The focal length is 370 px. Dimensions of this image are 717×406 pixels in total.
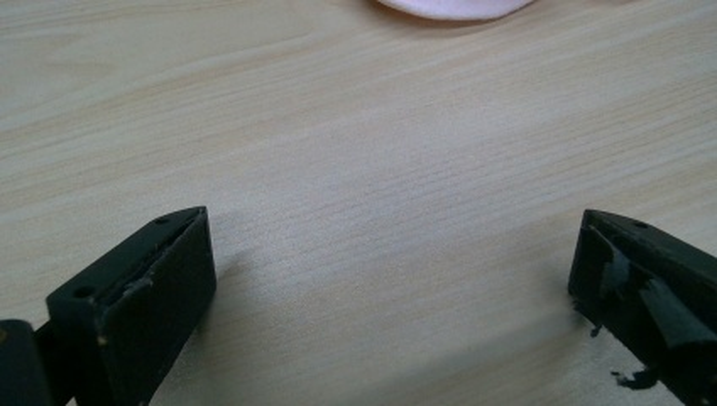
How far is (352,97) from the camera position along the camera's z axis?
125 mm

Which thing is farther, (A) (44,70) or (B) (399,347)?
(A) (44,70)

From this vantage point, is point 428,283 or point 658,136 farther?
point 658,136

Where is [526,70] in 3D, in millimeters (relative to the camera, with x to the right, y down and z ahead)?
(60, -47, 130)

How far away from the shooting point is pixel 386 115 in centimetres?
12.1

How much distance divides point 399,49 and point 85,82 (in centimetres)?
11.3

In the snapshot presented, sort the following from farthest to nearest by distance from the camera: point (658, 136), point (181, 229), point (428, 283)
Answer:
1. point (658, 136)
2. point (428, 283)
3. point (181, 229)

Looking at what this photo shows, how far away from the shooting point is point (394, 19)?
0.466 ft

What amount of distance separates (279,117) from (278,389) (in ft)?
0.264

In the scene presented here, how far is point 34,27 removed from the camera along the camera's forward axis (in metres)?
0.141

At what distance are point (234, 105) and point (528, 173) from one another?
0.319 feet

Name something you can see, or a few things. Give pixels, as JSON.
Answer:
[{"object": "pink cloth", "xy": [457, 9]}]

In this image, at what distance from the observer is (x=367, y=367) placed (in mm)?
88

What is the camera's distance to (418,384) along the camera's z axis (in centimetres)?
8.6

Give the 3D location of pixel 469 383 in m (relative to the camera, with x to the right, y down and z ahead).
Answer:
(0.026, 0.042, 0.086)

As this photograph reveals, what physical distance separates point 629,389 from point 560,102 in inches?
3.42

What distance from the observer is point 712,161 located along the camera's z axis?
0.370 ft

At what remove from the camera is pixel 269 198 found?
4.24 inches
